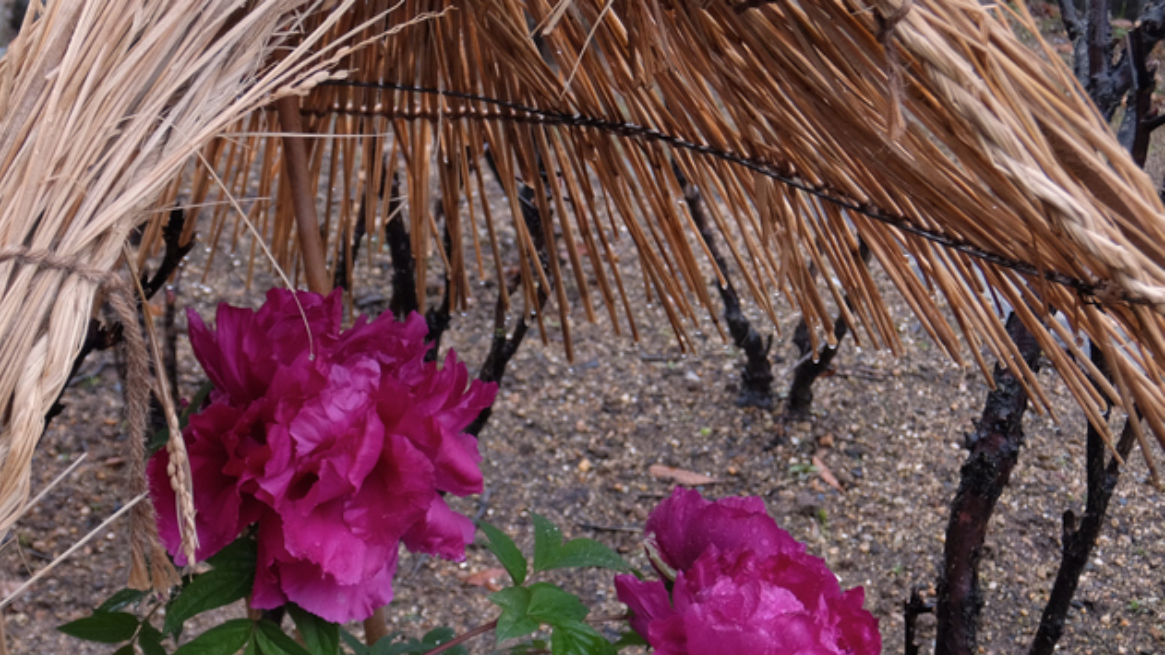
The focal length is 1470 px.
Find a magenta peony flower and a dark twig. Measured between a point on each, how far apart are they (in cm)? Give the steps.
Magenta peony flower: at (325, 449), depth ≈ 72.6 cm
Dark twig: at (1051, 620), depth ≈ 108.9 cm
Offset in the image plane ≈ 50.7 cm
Depth offset = 108.9 - 72.6 = 36.3 cm
Total distance = sqrt(offset in the image plane^2 + depth offset^2) = sqrt(50.7^2 + 36.3^2) = 62.4 cm
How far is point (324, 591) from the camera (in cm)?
74.9
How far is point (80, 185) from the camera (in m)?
0.637
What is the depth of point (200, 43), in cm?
68.2
